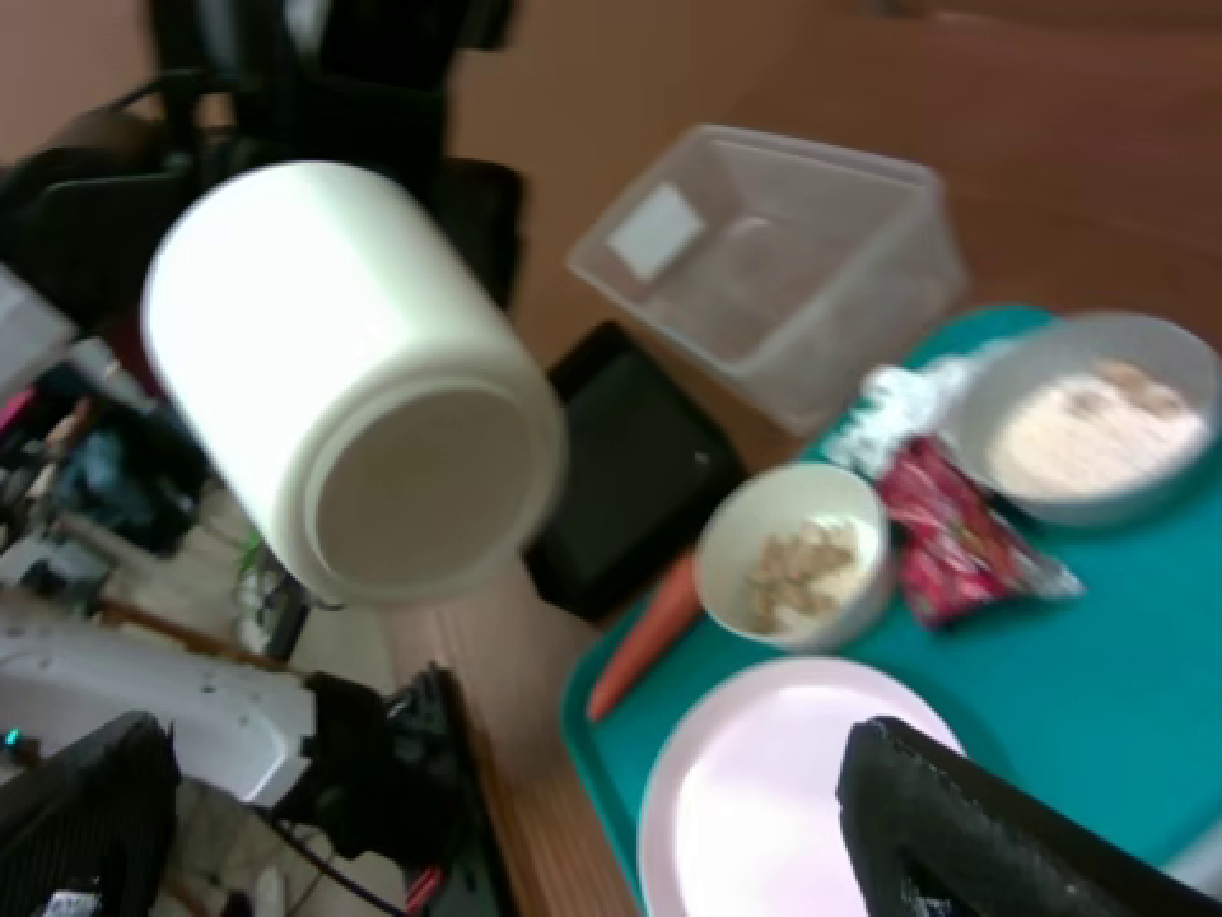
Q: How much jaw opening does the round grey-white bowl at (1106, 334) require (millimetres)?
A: 115 millimetres, roughly.
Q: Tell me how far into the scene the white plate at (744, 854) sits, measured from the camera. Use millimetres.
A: Its depth is about 444 millimetres.
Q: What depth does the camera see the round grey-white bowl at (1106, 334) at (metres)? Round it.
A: 0.45 metres.
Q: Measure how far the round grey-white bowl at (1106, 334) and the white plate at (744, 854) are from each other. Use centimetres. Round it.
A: Estimated: 35 centimetres.
